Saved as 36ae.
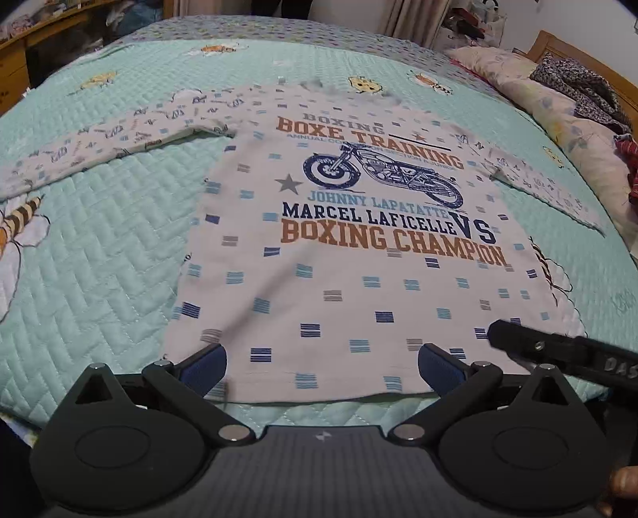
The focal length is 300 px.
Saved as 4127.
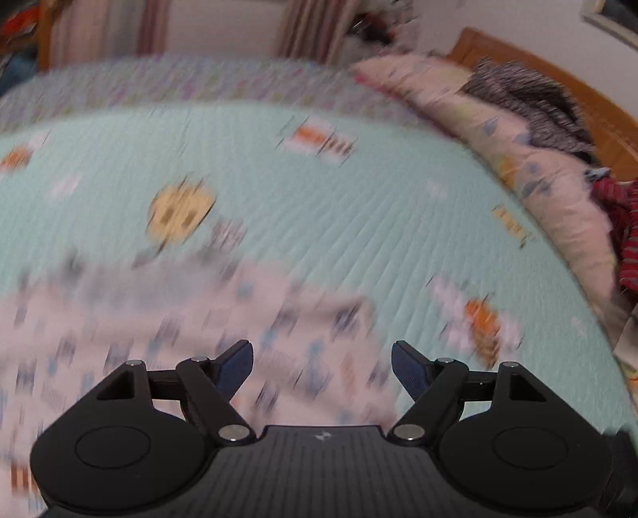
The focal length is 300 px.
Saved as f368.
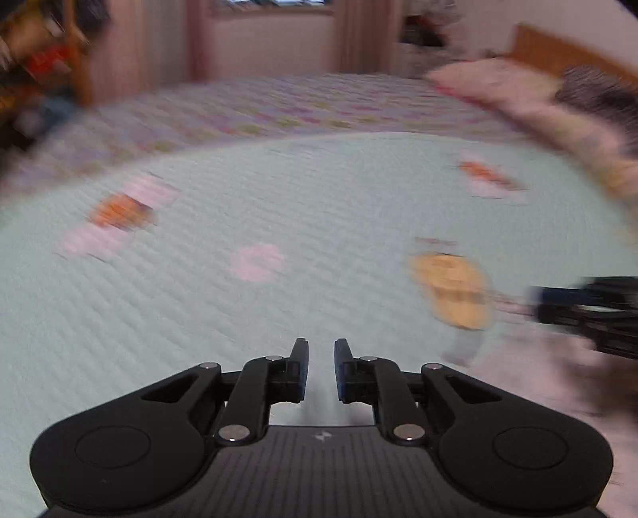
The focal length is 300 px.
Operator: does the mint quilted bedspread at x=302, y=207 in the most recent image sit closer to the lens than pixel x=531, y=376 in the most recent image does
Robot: No.
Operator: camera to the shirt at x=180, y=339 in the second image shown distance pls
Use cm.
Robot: Looks like 19.3 cm.
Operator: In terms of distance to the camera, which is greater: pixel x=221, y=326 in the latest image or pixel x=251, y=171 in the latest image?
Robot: Pixel x=251, y=171 in the latest image is further away.
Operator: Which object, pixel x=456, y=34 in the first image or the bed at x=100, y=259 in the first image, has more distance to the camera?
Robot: It would be pixel x=456, y=34 in the first image.
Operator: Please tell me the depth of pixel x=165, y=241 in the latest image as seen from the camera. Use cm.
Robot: It's 28.7 cm away.
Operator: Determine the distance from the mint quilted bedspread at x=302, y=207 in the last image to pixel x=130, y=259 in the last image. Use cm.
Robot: About 20.2 cm apart.
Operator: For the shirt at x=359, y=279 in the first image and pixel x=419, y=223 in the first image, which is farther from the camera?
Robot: Pixel x=419, y=223 in the first image is the farther one.
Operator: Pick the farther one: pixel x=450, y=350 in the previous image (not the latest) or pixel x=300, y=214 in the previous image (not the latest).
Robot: Pixel x=300, y=214 in the previous image (not the latest), I'd say.
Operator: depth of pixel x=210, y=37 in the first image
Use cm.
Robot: Around 68.6 cm.
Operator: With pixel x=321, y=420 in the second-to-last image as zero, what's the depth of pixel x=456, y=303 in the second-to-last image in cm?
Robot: I'd say 12.3 cm.
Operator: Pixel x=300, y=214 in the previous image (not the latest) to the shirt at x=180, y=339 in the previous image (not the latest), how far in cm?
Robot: That's roughly 18.9 cm.
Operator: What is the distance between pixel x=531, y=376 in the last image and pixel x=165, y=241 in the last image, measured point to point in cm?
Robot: roughly 37.4 cm
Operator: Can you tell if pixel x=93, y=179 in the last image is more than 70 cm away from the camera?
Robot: No.
